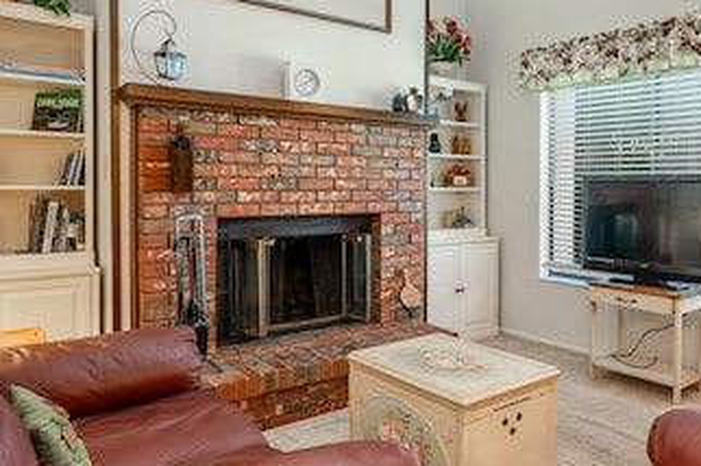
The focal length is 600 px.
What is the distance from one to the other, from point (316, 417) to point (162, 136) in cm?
159

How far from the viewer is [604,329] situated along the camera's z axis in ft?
12.2

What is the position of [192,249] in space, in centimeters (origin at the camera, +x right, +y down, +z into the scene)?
(-76, 7, 334)

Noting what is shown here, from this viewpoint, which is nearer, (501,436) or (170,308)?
(501,436)

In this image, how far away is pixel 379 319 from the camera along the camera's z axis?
3853mm

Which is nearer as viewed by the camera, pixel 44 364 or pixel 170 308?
pixel 44 364

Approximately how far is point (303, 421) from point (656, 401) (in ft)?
6.10

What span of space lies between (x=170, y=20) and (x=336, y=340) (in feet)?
6.26

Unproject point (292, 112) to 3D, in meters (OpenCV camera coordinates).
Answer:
(-0.29, -0.68, 3.46)

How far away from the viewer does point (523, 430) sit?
1.96m

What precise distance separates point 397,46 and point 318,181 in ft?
3.59

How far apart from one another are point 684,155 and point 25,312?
3.59 m

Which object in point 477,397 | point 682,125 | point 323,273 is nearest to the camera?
point 477,397

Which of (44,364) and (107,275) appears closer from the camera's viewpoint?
(44,364)

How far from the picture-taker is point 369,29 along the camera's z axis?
12.6ft

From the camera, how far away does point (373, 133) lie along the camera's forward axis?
3780mm

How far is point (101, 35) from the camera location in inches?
132

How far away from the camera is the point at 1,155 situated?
3.59m

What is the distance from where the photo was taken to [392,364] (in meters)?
2.19

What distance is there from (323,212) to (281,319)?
26.6 inches

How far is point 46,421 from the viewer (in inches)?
52.6

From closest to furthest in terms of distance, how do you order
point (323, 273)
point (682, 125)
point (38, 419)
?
point (38, 419) → point (682, 125) → point (323, 273)

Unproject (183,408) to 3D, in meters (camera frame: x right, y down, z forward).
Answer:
(-0.49, 0.55, 2.09)
